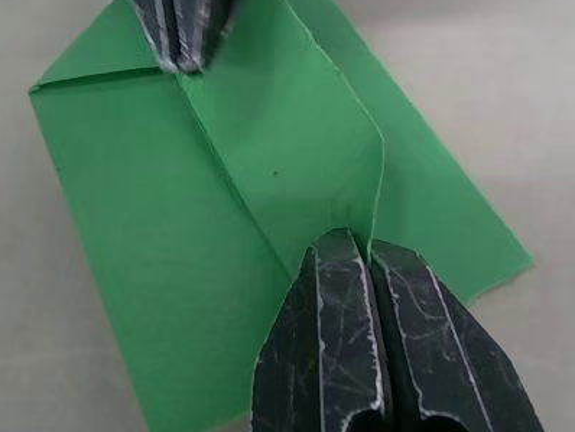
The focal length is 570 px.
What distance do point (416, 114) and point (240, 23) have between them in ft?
0.143

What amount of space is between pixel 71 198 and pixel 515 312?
0.085 meters

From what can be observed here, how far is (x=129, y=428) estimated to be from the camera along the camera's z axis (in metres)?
0.092

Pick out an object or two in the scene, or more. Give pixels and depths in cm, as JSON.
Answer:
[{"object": "folded layers", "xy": [161, 218], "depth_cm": 10.6}]

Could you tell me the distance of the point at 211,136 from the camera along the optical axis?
0.112 m

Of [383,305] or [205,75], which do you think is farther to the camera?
[205,75]

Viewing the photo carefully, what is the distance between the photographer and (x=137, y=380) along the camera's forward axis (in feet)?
0.313

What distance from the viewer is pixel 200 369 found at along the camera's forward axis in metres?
0.094

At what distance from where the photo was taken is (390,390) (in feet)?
0.205

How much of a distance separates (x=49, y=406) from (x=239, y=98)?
6.5cm

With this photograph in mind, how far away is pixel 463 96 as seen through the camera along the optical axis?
0.375 ft

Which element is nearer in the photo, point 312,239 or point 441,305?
point 441,305

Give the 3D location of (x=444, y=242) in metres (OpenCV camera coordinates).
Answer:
(0.029, 0.005, 0.102)

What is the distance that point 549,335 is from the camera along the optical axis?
0.306ft

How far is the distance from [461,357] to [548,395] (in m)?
0.036

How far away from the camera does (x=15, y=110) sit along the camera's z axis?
0.121m

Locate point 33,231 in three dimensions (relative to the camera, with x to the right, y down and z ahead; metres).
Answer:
(-0.048, 0.003, 0.110)

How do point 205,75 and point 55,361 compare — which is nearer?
point 55,361
